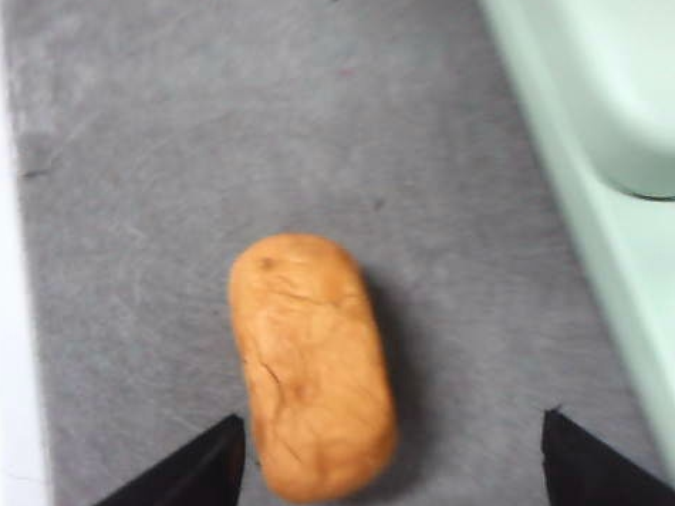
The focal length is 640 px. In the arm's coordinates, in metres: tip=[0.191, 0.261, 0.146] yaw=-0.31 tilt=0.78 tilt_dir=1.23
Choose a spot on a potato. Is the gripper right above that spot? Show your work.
Potato: pixel (303, 321)
Spot straight below the gripper: (381, 493)
Offset right in the picture ≈ -0.027 m
Offset up in the picture ≈ 0.048 m
Picture right, in the arm's axes = (cos(yaw), sin(yaw)) = (cos(-0.31), sin(-0.31)) = (0.952, -0.305)
Picture up, in the arm's axes = (-sin(yaw), cos(yaw)) = (0.305, 0.952)
Move = offset right × picture right + offset up × picture up = -0.027 × (0.952, -0.305) + 0.048 × (0.305, 0.952) = (-0.011, 0.054) m
New position = tip + move = (0.191, 0.261) + (-0.011, 0.054) = (0.180, 0.315) m
Length of the move = √((-0.011)² + 0.054²) = 0.055 m
Lined up (within 0.02 m)? 0.055 ≥ 0.02, so no
